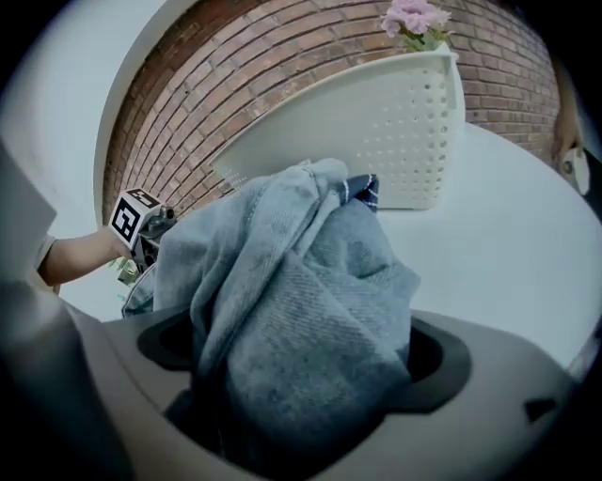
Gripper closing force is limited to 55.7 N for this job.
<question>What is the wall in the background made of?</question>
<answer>The wall in the background is made of bricks.</answer>
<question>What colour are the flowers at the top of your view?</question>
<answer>Pale pink-purple</answer>
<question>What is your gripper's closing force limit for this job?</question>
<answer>My closing force limit for this job is 55.7 N.</answer>
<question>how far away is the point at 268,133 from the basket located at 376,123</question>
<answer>~10.5 centimetres.</answer>
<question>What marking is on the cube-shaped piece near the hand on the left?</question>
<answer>It has a black and white square marker pattern, like a printed tag.</answer>
